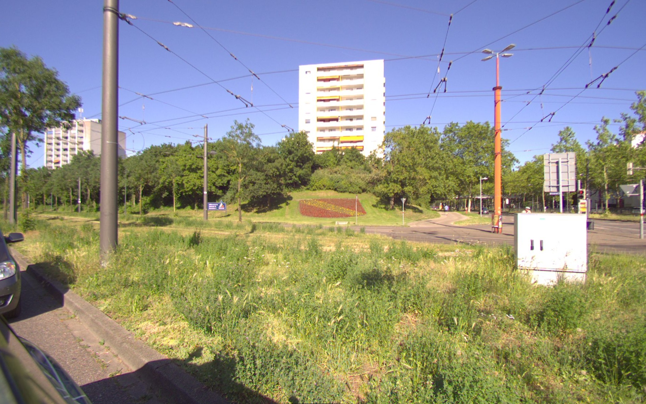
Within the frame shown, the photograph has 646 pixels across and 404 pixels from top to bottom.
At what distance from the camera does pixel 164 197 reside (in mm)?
59834

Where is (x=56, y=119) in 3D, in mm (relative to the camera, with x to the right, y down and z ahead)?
(-11655, -3551, 14970)

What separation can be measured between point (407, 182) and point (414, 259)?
39168 mm

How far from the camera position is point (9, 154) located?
2412 cm

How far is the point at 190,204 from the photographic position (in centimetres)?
6069

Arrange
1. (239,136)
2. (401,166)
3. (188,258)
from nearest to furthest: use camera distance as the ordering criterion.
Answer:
(188,258) → (239,136) → (401,166)

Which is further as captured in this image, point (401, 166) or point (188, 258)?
point (401, 166)

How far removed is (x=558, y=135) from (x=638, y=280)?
196ft

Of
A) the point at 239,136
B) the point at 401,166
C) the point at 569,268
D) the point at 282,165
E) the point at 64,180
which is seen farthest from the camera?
the point at 64,180

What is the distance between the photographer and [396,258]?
890cm

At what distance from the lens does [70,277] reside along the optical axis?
6.29 m

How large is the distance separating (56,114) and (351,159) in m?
50.5

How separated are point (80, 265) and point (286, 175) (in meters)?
40.9

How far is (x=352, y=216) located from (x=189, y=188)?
2522 cm

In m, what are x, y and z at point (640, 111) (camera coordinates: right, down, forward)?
(34.50, -9.29, 35.93)

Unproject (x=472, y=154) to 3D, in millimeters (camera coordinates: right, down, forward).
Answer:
(32354, -9396, 70091)

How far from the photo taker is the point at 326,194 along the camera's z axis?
2093 inches

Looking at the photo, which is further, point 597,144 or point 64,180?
point 64,180

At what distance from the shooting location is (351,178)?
54.2 metres

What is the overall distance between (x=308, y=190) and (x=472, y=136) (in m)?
39.8

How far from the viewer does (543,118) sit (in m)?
14.5

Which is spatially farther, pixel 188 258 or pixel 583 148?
pixel 583 148

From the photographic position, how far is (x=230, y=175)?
56794 mm
